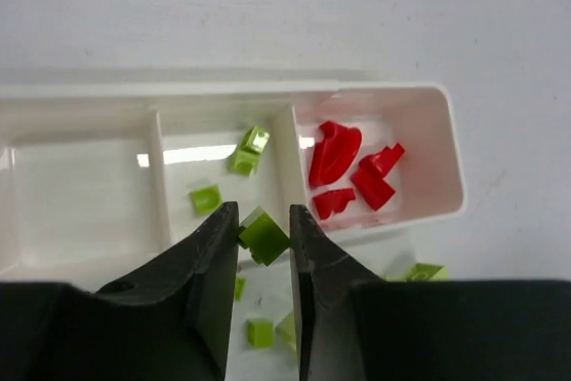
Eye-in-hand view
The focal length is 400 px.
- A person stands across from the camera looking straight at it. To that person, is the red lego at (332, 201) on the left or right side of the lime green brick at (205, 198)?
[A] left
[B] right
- A
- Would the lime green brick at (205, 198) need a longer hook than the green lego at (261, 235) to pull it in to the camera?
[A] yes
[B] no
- A
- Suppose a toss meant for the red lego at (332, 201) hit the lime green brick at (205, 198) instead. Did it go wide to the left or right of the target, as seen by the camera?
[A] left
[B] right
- A
